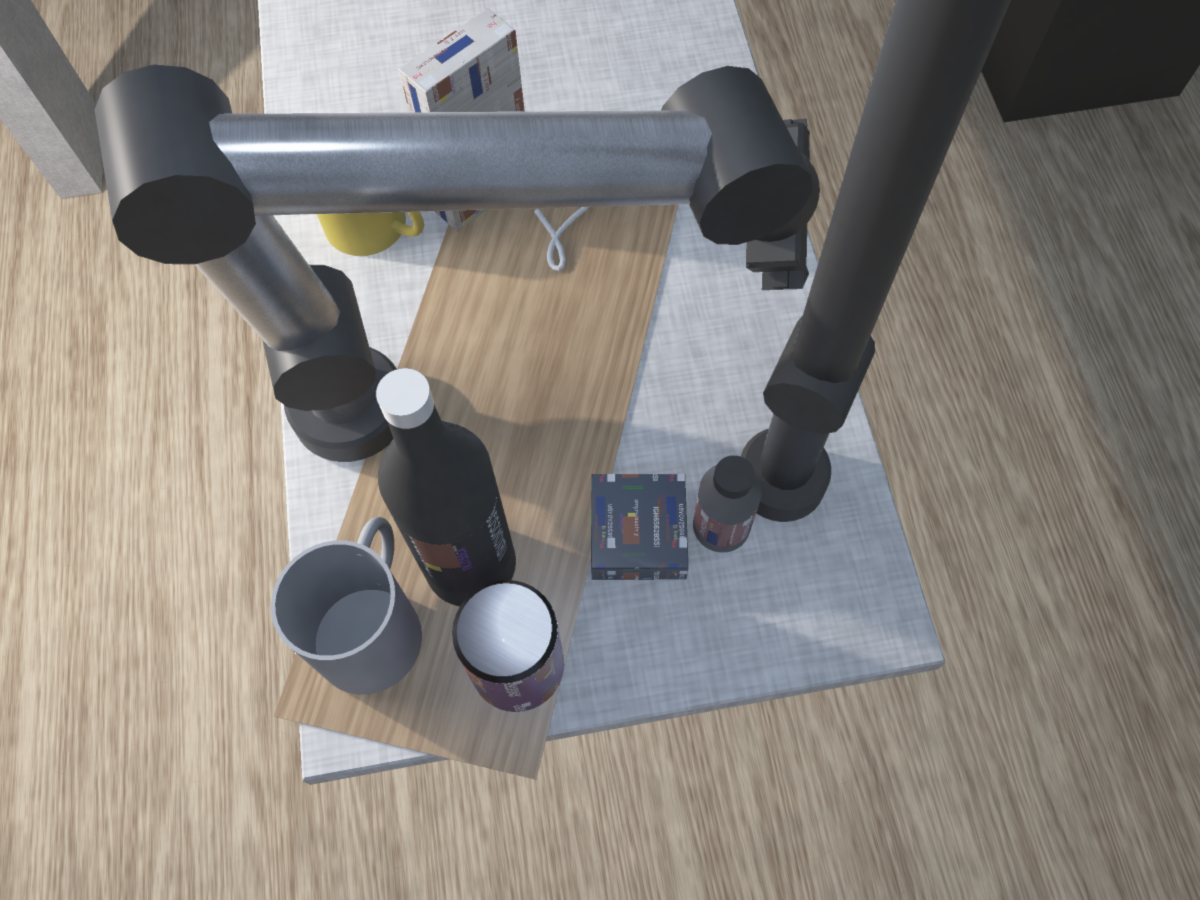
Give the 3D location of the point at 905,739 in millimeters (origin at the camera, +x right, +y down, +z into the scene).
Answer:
(466, 442, 1608)

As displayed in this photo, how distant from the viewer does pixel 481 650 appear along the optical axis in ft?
2.390

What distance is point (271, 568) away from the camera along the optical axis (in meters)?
1.739

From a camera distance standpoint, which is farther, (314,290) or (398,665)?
(398,665)

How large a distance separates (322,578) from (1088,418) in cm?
148.3

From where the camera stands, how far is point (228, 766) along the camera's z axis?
1607 mm

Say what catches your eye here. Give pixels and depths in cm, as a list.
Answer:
- can (509,645): 73.0 cm

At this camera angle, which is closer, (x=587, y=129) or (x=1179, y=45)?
(x=587, y=129)

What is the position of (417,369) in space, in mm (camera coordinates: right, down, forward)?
(-164, -72, 948)

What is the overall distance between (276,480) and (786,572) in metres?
1.176

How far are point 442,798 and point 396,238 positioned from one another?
92.6cm

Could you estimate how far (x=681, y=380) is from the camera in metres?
0.943

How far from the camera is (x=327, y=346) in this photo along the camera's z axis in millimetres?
773

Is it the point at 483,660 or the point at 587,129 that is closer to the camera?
the point at 587,129

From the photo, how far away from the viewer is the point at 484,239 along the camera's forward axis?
1007 millimetres

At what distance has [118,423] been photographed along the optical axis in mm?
1856

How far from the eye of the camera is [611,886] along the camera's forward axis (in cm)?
152.8

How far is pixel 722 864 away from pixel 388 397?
1.174 metres
